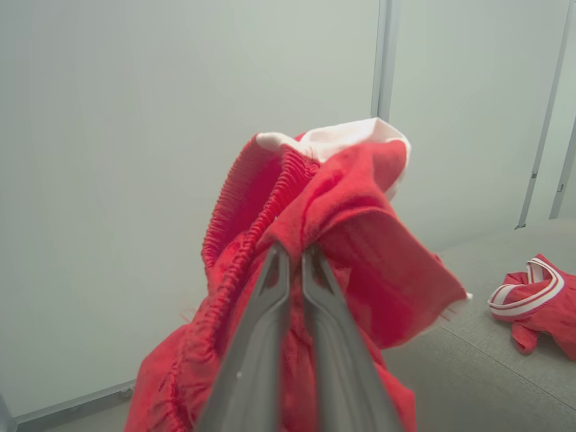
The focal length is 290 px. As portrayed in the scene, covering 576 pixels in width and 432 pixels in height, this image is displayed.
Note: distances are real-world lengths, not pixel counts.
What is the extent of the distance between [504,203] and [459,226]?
0.330m

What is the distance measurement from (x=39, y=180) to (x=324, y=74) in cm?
64.0

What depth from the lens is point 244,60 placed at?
63.8 cm

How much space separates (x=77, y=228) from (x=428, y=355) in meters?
0.684

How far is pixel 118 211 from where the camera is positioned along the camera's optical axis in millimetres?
592

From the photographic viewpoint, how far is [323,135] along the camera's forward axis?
5.98 inches

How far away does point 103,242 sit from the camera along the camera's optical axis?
0.591 metres

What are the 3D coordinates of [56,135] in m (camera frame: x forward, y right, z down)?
(0.515, -0.402, -0.140)

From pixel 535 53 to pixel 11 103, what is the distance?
1.635m

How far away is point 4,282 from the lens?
0.525 metres

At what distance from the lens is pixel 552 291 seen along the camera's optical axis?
39.7 cm

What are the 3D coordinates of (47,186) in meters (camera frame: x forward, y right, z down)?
(0.526, -0.428, -0.052)

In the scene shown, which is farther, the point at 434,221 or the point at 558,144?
the point at 558,144

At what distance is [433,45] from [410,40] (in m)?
0.100

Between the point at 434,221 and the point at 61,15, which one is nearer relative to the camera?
the point at 61,15

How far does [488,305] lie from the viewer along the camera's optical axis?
49.1 centimetres

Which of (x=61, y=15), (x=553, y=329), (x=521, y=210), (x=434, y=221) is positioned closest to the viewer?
(x=553, y=329)

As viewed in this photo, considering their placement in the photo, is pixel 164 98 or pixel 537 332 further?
pixel 164 98

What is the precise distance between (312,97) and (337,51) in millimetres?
131

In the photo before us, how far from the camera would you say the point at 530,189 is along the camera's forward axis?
55.38 inches

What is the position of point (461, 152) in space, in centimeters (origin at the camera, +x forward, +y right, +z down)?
(107.1, 64.8, -24.0)

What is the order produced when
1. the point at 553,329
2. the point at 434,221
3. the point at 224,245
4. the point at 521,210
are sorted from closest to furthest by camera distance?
the point at 224,245, the point at 553,329, the point at 434,221, the point at 521,210

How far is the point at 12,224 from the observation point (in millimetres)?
512
